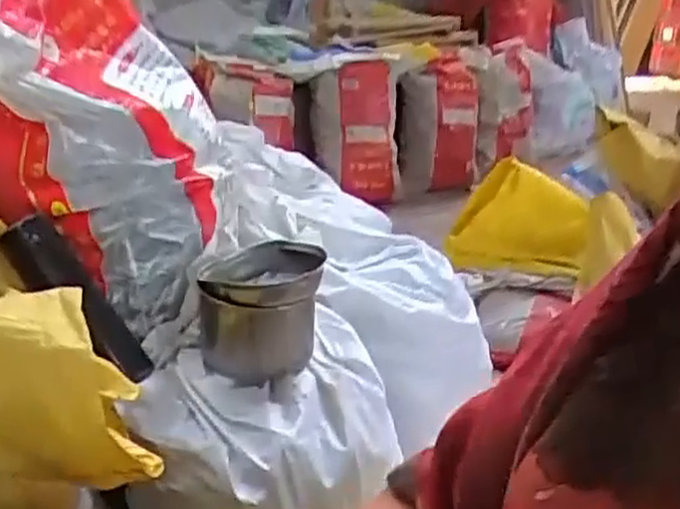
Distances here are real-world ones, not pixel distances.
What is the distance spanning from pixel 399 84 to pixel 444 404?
72.94 inches

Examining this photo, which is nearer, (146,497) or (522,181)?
(146,497)

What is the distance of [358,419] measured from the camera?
0.87 meters

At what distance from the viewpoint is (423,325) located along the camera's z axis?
1.18 metres

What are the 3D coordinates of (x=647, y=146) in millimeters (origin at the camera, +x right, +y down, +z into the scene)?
(734, -258, 1871)

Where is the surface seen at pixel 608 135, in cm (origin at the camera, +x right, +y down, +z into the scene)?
(67.1, -29.7, 195.5)

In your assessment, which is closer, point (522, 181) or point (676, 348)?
point (676, 348)

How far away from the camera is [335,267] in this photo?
1.18m

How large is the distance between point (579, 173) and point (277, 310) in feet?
5.04

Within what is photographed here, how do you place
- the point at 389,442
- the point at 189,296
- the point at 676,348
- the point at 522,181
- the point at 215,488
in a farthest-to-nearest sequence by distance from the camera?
1. the point at 522,181
2. the point at 189,296
3. the point at 389,442
4. the point at 215,488
5. the point at 676,348

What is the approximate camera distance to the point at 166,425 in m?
0.82

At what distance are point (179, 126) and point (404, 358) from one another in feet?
1.59

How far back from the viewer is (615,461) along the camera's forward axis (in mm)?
239

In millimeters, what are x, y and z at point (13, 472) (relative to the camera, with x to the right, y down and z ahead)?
(-293, 196, 691)

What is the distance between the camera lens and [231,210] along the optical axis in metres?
1.01

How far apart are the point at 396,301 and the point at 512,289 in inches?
26.07

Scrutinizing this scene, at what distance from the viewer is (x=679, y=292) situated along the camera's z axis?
0.24 metres

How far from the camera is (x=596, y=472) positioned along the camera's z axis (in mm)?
239

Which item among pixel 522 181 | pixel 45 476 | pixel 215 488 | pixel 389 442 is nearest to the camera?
pixel 45 476

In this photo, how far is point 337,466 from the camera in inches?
31.56

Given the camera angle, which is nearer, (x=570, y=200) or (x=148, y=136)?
(x=148, y=136)

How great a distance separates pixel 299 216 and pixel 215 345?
384 millimetres

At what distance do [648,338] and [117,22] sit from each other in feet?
2.86
